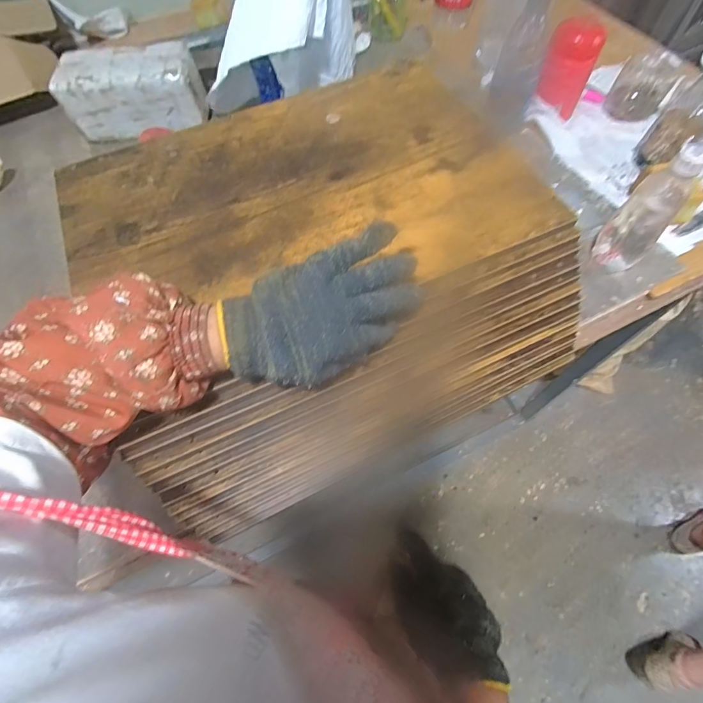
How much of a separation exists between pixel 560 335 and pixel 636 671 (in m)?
1.13

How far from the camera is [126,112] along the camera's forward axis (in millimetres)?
692

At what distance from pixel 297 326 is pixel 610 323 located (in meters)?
0.49

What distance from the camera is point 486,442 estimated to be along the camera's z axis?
1288 millimetres

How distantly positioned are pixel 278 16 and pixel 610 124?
1.973 feet

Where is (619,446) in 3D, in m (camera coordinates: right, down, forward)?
(0.871, 0.308, 1.271)

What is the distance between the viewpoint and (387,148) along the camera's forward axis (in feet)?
1.45

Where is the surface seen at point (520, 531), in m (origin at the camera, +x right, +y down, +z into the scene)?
(0.513, 0.546, 1.186)

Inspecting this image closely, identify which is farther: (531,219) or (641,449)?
(641,449)

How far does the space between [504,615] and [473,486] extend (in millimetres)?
342

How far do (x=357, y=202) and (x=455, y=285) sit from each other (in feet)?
0.44

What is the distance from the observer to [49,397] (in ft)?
0.89

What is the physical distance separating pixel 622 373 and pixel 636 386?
60 millimetres

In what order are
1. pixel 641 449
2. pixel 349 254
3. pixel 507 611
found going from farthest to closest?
pixel 641 449 > pixel 507 611 > pixel 349 254

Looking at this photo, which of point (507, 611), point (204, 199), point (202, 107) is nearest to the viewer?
point (204, 199)

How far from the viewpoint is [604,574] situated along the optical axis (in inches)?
44.36

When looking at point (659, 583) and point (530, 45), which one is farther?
point (659, 583)

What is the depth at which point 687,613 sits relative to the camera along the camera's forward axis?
3.465 feet

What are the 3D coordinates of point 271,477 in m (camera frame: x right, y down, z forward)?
(-0.081, 0.129, 0.399)

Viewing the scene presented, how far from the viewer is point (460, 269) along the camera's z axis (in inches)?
14.54

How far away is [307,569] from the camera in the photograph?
113.9cm

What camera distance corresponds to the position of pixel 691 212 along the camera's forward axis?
582 mm
